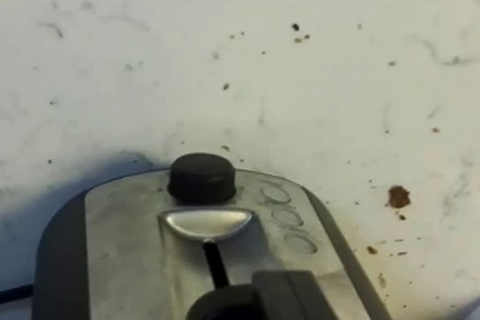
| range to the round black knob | 28.7 cm. |
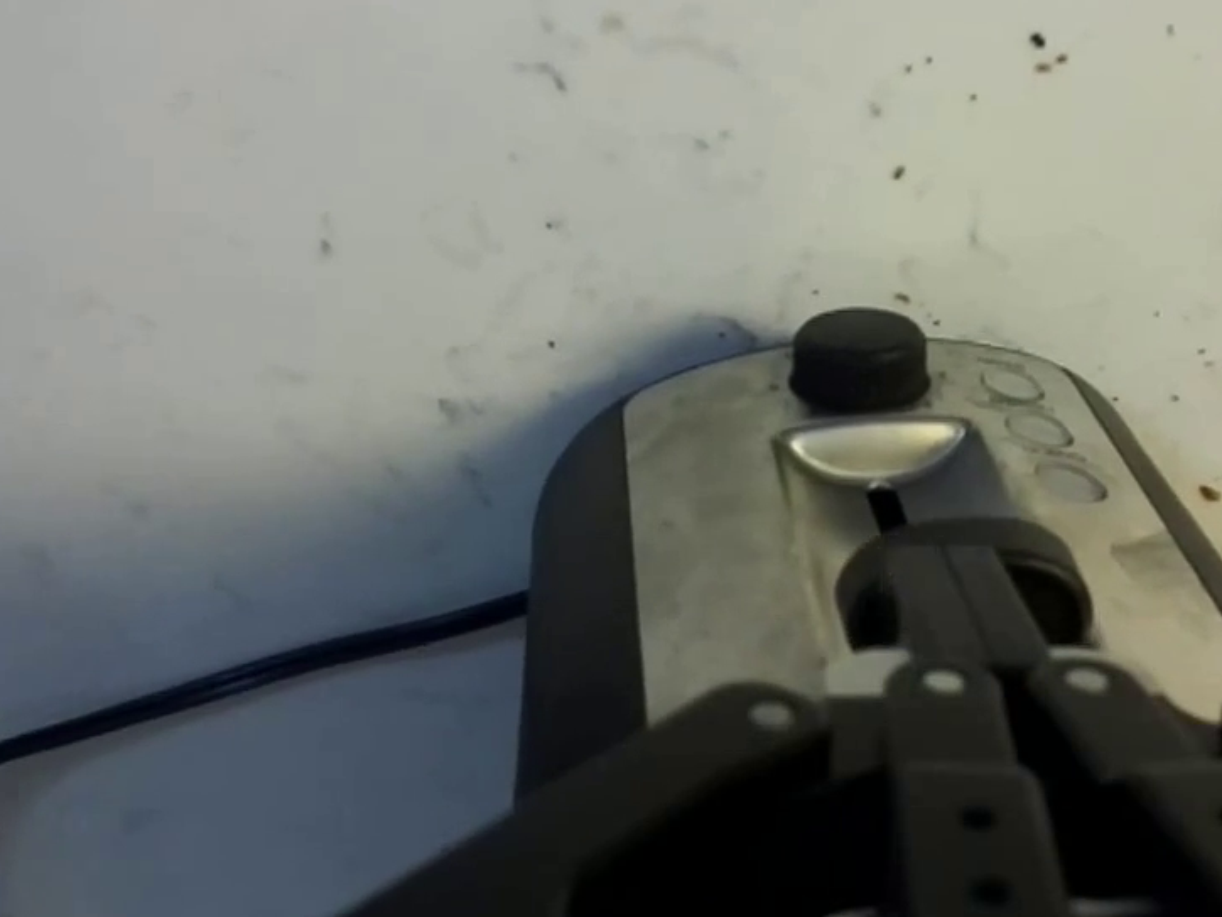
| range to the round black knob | 26.6 cm. |
